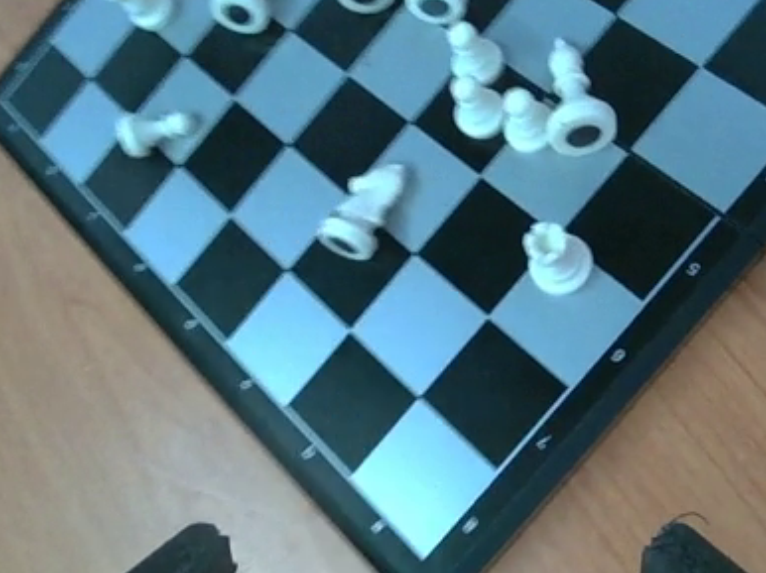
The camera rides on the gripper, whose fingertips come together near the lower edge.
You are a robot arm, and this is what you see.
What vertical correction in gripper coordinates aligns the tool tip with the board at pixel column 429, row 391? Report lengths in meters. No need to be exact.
0.06 m down

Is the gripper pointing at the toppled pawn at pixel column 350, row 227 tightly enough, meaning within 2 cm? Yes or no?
no

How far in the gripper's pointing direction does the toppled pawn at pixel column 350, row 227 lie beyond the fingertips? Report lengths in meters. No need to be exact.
0.15 m

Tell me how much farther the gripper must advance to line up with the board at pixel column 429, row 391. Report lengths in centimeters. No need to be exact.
12 cm

